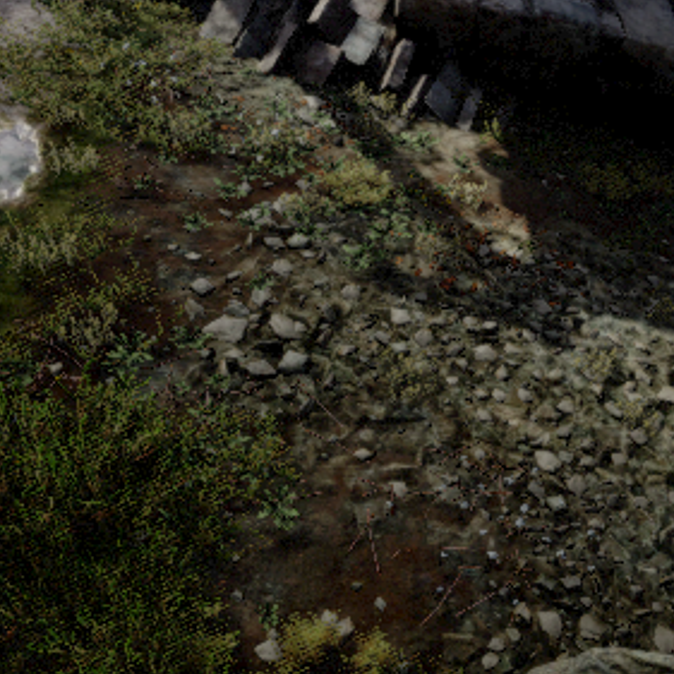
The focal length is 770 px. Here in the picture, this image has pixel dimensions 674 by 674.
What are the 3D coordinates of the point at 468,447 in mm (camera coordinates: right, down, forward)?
(965, 809, 5463)

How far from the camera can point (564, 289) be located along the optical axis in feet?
23.1

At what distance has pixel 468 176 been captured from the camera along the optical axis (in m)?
8.17

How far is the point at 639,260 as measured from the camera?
25.0ft

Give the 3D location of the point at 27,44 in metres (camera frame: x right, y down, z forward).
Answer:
(-2.66, -2.55, 8.20)

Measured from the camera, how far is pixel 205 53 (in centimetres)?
897

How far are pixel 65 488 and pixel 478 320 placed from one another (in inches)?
138

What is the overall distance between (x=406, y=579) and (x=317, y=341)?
6.92 ft

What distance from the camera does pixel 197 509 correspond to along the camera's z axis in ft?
15.9

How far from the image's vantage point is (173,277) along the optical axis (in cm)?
645

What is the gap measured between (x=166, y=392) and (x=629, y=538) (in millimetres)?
3371

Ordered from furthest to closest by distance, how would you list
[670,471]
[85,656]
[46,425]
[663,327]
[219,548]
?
[663,327] > [670,471] > [46,425] > [219,548] > [85,656]

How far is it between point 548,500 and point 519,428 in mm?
697

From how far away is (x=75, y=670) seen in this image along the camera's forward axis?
13.0 feet

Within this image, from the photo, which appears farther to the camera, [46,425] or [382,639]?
[46,425]

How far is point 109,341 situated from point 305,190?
8.28 ft

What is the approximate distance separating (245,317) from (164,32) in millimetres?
4028

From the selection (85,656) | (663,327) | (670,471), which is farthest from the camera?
(663,327)

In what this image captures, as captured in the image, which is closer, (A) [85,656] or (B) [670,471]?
(A) [85,656]

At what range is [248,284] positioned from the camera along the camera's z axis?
6.41m

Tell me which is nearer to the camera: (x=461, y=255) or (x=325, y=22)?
(x=461, y=255)

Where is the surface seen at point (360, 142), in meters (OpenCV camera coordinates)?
(0.32, -1.89, 8.16)

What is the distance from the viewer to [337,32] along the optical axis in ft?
30.2
